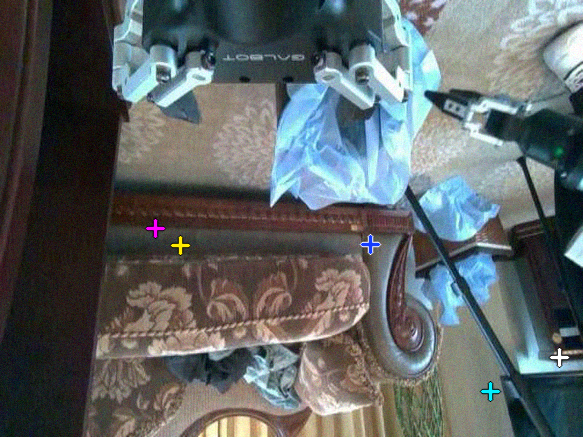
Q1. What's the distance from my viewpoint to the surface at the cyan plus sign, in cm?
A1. Somewhere near 246.6 centimeters.

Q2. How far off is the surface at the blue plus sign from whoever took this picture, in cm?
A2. Estimated at 125.9 centimeters.

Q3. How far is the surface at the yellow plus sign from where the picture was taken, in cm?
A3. The depth is 101.5 centimeters.

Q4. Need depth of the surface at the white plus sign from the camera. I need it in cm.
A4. 198.9 centimeters, roughly.

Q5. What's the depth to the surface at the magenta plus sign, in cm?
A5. Depth: 101.7 centimeters.

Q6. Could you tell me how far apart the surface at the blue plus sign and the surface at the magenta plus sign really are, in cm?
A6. roughly 84.3 centimeters

